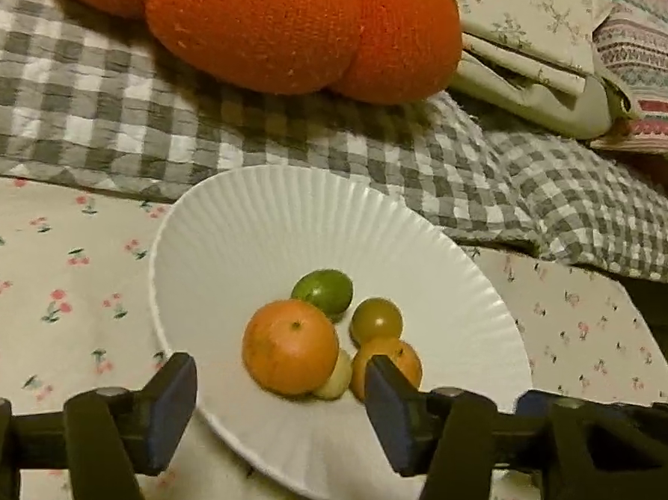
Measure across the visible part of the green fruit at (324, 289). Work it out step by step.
Actual span ≈ 2.9 cm
Edge pixels: (302, 277), (350, 303)
Apparent span = √((350 - 302)² + (303 - 277)²) = 55 px
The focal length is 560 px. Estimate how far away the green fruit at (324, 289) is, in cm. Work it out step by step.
Depth = focal length × actual span / apparent span = 560 × 2.9 / 55 = 29.5 cm
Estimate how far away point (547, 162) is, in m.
0.525
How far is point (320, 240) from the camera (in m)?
0.324
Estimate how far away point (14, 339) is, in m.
0.221
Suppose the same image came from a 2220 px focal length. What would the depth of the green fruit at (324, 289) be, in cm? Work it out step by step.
Depth = focal length × actual span / apparent span = 2220 × 2.9 / 55 = 117.1 cm
